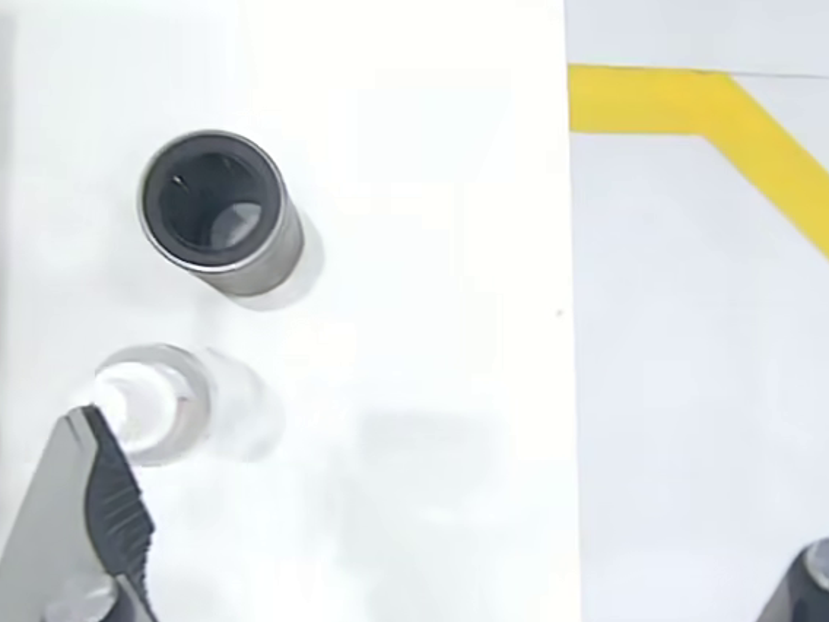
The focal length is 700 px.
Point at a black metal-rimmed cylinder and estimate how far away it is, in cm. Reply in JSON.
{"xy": [219, 213], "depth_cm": 31.0}
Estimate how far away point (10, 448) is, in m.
0.30
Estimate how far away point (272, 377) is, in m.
0.31
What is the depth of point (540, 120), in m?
0.33
